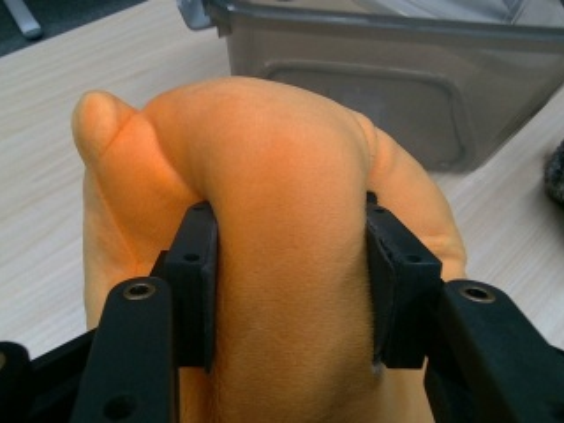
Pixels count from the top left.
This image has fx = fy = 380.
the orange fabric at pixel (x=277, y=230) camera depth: 0.084m
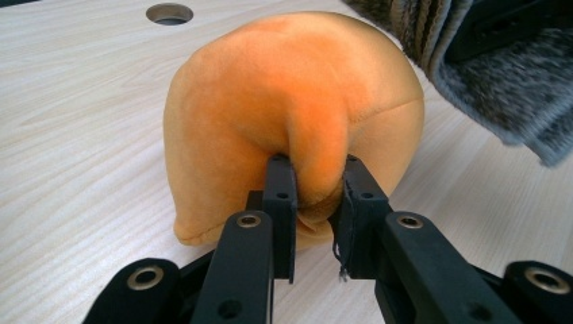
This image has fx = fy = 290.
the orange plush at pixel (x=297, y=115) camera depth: 0.085m
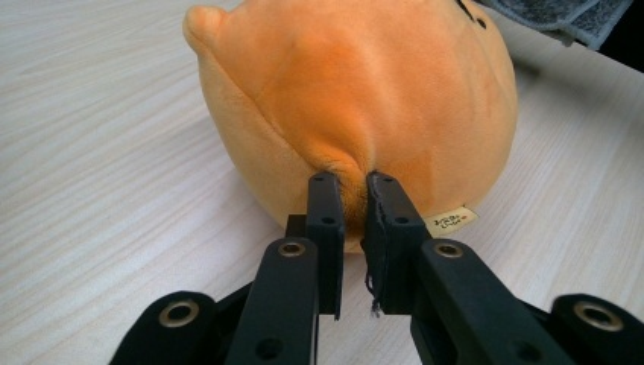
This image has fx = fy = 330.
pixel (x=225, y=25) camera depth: 0.112m
